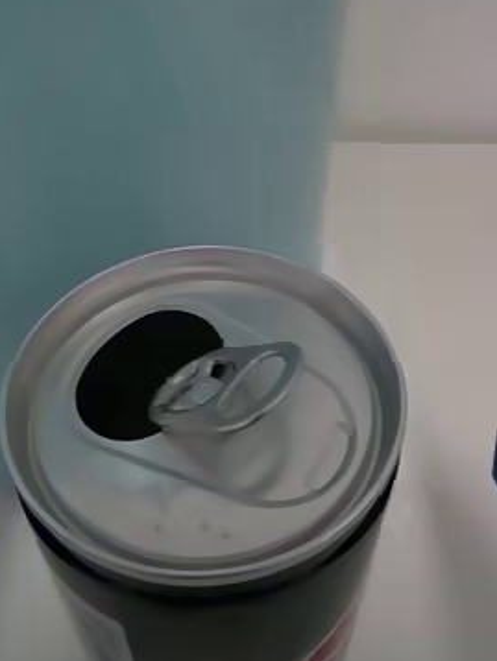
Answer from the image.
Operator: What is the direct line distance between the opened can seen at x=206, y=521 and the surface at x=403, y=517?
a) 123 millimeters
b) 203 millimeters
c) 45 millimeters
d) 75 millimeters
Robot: a
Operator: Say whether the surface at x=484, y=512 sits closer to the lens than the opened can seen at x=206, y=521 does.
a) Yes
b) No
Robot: b
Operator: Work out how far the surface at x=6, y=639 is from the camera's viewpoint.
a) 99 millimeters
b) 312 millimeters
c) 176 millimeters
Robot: c
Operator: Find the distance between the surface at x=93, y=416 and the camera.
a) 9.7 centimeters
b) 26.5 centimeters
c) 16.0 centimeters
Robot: a
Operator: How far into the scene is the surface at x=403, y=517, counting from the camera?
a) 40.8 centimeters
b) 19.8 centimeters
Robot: b
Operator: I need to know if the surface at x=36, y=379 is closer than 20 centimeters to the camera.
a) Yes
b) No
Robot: a
